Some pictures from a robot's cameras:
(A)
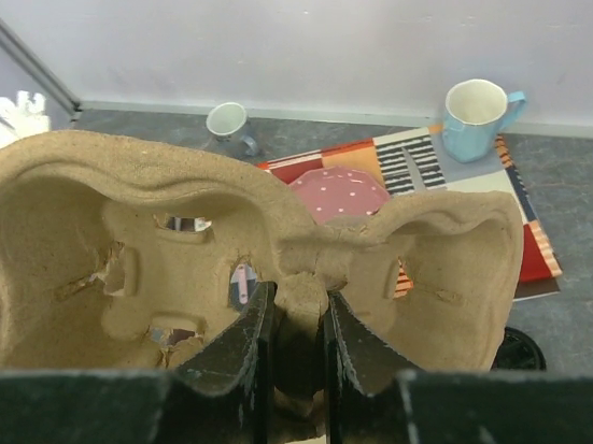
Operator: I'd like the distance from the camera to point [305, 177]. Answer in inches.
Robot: 27.7 inches
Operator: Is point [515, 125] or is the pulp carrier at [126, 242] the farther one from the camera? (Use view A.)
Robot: point [515, 125]
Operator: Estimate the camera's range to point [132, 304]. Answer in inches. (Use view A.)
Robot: 6.2 inches
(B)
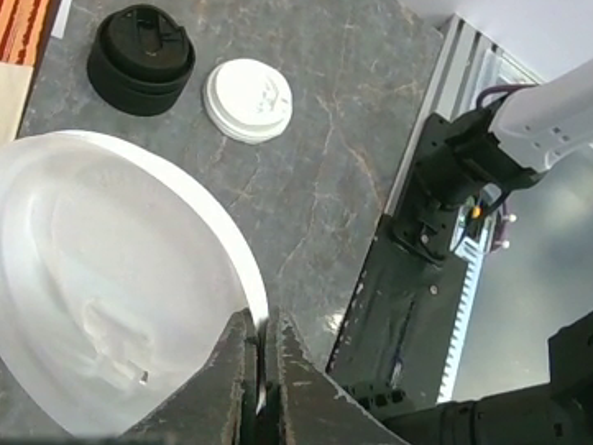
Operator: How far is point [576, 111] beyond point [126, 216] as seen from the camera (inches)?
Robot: 14.2 inches
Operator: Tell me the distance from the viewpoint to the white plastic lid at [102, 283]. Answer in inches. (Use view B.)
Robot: 6.6 inches
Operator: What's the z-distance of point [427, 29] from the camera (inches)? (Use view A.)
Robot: 23.4 inches
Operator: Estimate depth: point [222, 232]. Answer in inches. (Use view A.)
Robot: 5.8 inches
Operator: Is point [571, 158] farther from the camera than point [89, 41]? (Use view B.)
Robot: yes
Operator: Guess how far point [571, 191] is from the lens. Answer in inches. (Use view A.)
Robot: 24.1 inches
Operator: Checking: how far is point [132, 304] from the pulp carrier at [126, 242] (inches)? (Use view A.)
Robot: 1.0 inches
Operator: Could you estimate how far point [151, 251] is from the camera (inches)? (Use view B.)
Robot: 6.1 inches
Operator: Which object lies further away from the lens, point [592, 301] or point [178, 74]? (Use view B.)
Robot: point [592, 301]
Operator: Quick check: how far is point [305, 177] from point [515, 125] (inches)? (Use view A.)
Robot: 14.0 inches
